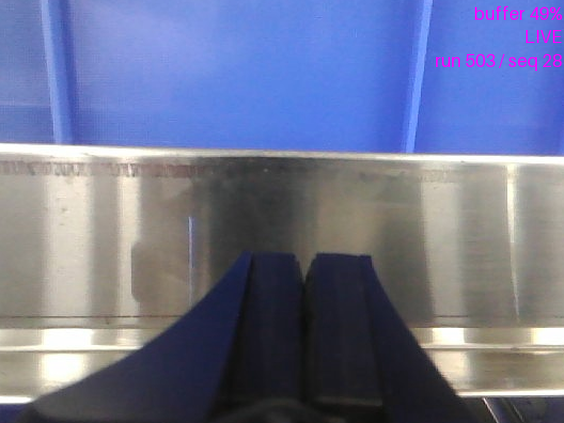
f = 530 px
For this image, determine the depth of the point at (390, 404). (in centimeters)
7.0cm.
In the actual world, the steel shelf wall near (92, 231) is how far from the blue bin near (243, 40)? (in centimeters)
8.9cm.
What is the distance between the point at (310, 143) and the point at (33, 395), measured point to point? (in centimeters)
13.8cm.
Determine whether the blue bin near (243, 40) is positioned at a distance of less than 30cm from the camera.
Yes.
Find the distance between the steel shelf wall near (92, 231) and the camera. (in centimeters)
19.3cm.
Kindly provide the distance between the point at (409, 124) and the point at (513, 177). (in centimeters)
4.3cm.
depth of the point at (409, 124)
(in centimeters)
20.6cm.
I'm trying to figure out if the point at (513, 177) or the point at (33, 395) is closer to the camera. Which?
The point at (33, 395).
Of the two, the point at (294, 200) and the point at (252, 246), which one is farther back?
The point at (294, 200).
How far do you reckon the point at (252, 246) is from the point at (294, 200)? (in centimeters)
5.6cm.
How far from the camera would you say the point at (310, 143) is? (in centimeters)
22.4cm.
